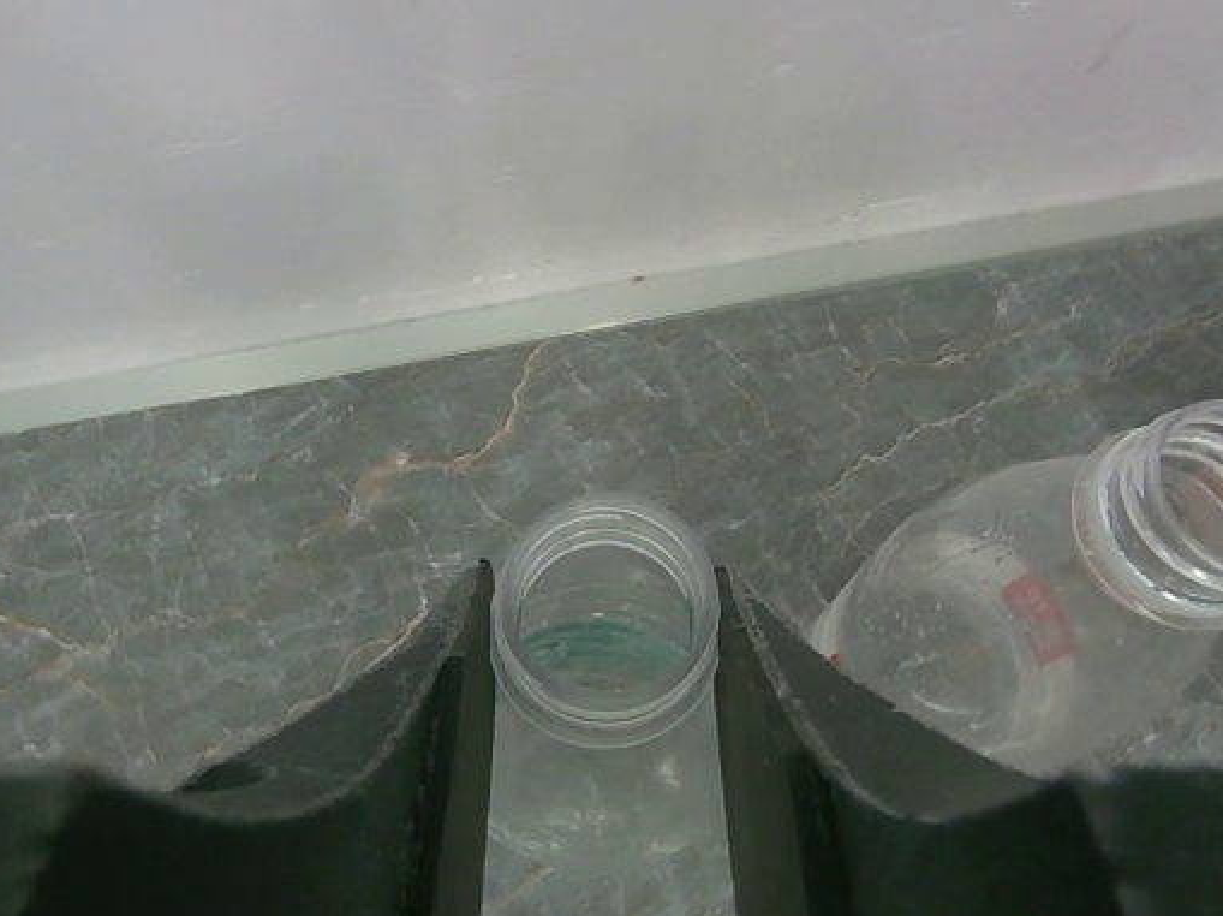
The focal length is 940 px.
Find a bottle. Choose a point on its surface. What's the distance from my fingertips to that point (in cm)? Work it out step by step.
Where the fingertips would meet: pixel (610, 594), depth: about 14.9 cm
Bottle: pixel (1046, 607), depth: about 16.7 cm
Forward = object depth - fingertip depth = 16.7 - 14.9 = 1.8 cm
Right of the fingertips: about 7.8 cm
Down from the fingertips: about 0.5 cm
Distance = sqrt(forward^2 + right^2 + down^2) = sqrt(1.8^2 + 7.8^2 + 0.5^2) = 8.0 cm
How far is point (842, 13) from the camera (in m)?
0.324
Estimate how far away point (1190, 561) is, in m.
0.138
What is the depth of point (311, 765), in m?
0.077
